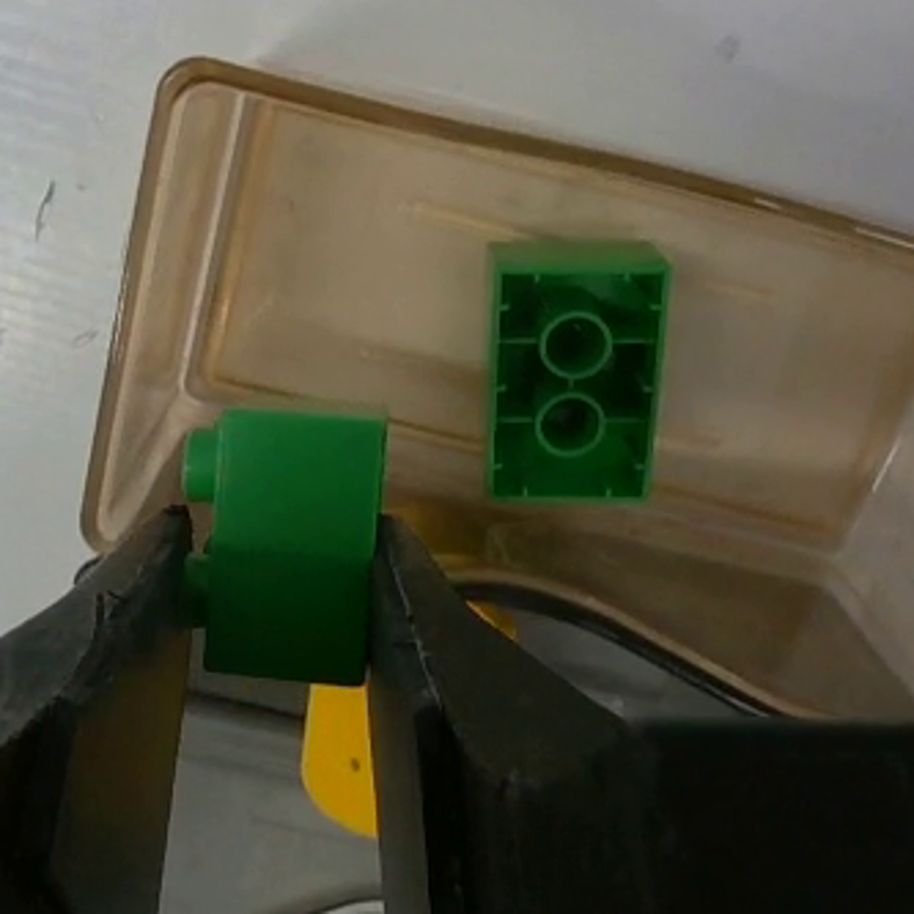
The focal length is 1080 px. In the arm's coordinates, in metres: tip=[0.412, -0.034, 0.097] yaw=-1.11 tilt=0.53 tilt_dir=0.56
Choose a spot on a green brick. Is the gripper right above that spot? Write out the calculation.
Green brick: at (295, 536)
Where the gripper would land: (277, 537)
Offset right in the picture ≈ 0.004 m
Offset up in the picture ≈ 0.005 m
Picture right, in the arm's axes = (cos(yaw), sin(yaw)) = (cos(-1.11), sin(-1.11)) = (0.445, -0.896)
Picture up, in the arm's axes = (-sin(yaw), cos(yaw)) = (0.896, 0.445)
Move = offset right × picture right + offset up × picture up = 0.004 × (0.445, -0.896) + 0.005 × (0.896, 0.445) = (0.006, -0.001) m
New position = tip + move = (0.412, -0.034) + (0.006, -0.001) = (0.418, -0.035) m
Length of the move = √(0.006² + (-0.001)²) = 0.006 m
Lined up (within 0.02 m)? 0.006 < 0.02, so yes
